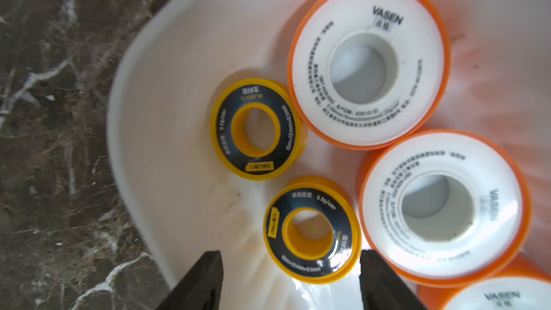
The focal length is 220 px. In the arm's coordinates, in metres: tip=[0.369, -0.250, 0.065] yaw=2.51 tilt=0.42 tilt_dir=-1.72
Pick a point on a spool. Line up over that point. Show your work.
Spool: pixel (312, 228)
Spot straight below the gripper: (305, 211)
Error right in the picture ≈ 0.005 m
Error up in the picture ≈ -0.010 m
Picture right, in the arm's axes = (cos(yaw), sin(yaw)) = (cos(2.51), sin(2.51)) = (-0.807, 0.590)
Picture up, in the arm's axes = (-sin(yaw), cos(yaw)) = (-0.590, -0.807)
Move = error right × picture right + error up × picture up = 0.005 × (-0.807, 0.590) + (-0.010) × (-0.590, -0.807) = (0.002, 0.011) m
Target = tip + move = (0.369, -0.250) + (0.002, 0.011) = (0.371, -0.239) m
Length of the move = √(0.002² + 0.011²) = 0.011 m
Lined up before the move (within 0.02 m)? 0.011 < 0.02, so yes
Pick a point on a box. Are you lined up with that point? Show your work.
Box: pixel (139, 130)
Spot straight below the gripper: (305, 211)
Error right in the picture ≈ -0.063 m
Error up in the picture ≈ 0.053 m
Picture right, in the arm's axes = (cos(yaw), sin(yaw)) = (cos(2.51), sin(2.51)) = (-0.807, 0.590)
Picture up, in the arm's axes = (-sin(yaw), cos(yaw)) = (-0.590, -0.807)
Move = error right × picture right + error up × picture up = -0.063 × (-0.807, 0.590) + 0.053 × (-0.590, -0.807) = (0.020, -0.080) m
Target = tip + move = (0.369, -0.250) + (0.020, -0.080) = (0.389, -0.330) m
Length of the move = √(0.020² + (-0.080)²) = 0.082 m
Lined up (within 0.02 m)? 0.082 ≥ 0.02, so no
